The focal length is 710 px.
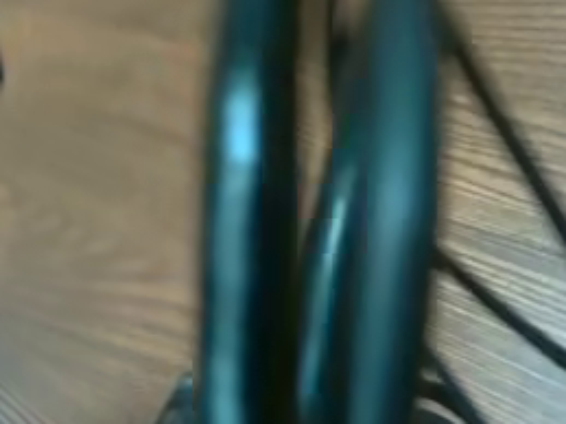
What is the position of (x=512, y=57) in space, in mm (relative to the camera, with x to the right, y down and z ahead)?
(131, -89, 405)

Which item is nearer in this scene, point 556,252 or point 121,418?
point 556,252

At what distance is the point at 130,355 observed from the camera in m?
0.455

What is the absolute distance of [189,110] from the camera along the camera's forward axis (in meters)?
0.512

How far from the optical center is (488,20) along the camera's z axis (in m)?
0.422

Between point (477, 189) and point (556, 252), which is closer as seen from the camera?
point (556, 252)

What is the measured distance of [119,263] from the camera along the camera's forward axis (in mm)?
488

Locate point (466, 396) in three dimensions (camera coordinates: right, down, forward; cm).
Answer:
(8.8, 8.8, 35.1)

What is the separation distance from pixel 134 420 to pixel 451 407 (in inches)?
7.58

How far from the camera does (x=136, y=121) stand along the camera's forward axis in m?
0.534

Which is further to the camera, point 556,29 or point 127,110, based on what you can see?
point 127,110

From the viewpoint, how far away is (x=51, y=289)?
1.673ft

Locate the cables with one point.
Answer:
(243,245)

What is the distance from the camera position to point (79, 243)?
20.23 inches

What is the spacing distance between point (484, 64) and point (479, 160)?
62 mm

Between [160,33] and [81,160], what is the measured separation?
119mm

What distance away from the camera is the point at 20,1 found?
68.0cm

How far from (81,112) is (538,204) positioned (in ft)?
1.198
